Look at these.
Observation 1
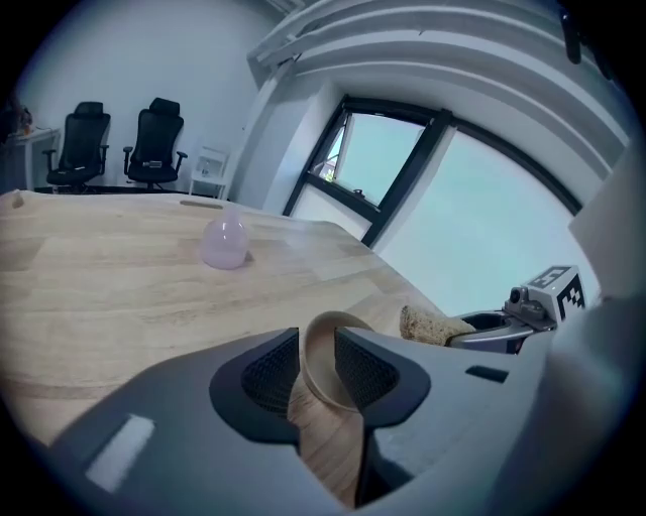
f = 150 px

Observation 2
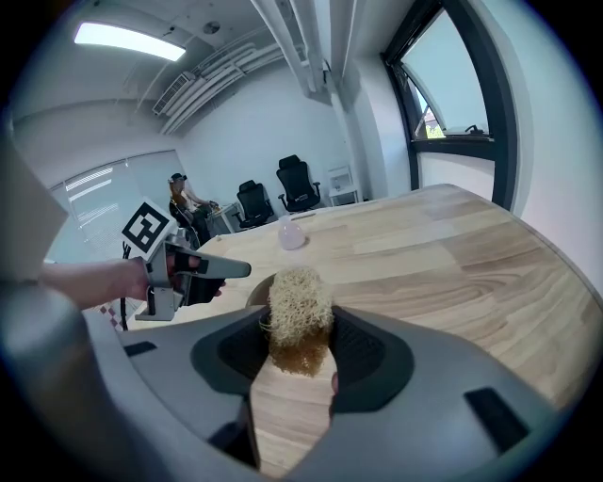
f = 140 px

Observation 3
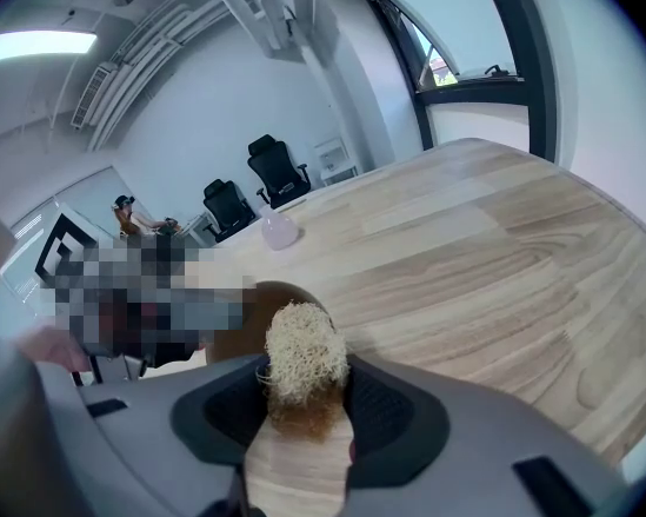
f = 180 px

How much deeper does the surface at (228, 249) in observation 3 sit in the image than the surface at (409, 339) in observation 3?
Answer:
Something like 0.41 meters.
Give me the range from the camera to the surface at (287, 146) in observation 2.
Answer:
2.11 meters from the camera.
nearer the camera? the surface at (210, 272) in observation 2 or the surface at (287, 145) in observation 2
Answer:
The nearer one is the surface at (210, 272) in observation 2.
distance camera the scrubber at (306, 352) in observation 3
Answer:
Depth: 0.08 meters.
